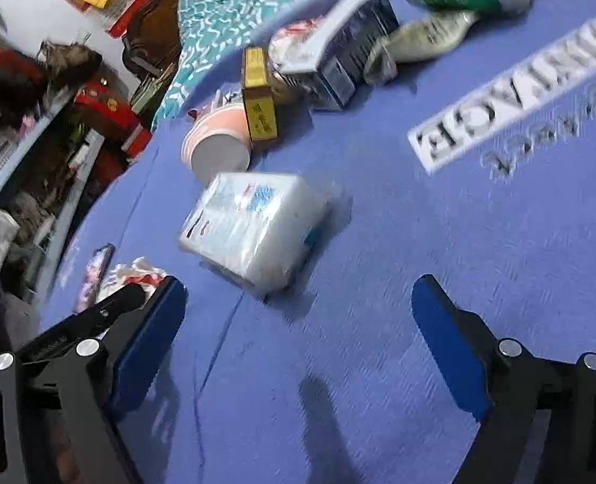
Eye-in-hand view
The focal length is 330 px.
From this vantage point, how far off is the surface at 127,8?
5.1 feet
what is distance of the surface at 166,89 to the camera
5.6 feet
How distant is the surface at 39,99 from the surface at 297,80?
6.5 feet
How much further from the camera does the surface at 98,99 appear to be than the surface at 223,217?
4.7 feet
